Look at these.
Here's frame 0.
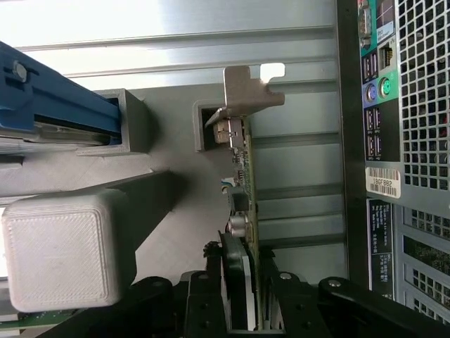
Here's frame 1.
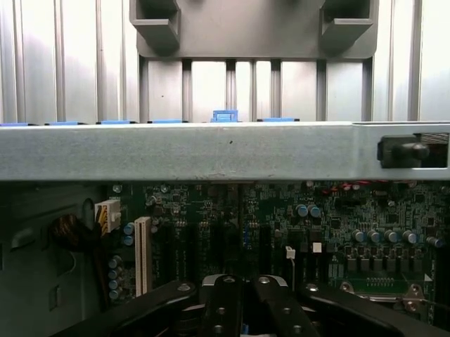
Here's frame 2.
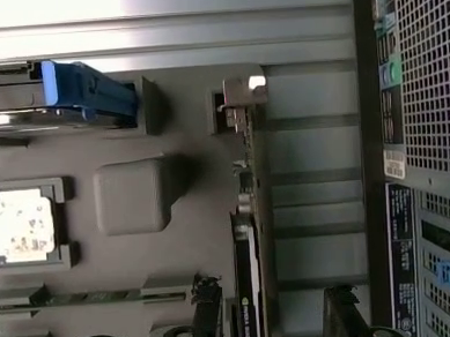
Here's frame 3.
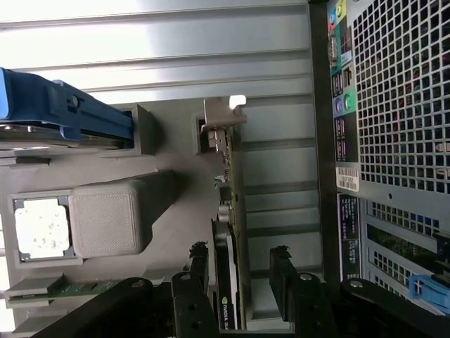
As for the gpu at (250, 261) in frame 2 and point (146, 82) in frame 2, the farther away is point (146, 82) in frame 2.
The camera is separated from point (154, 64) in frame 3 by 24.5 cm.
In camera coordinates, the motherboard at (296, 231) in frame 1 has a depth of 22.7 cm.
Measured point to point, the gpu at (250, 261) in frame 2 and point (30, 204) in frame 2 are 16.1 cm apart.
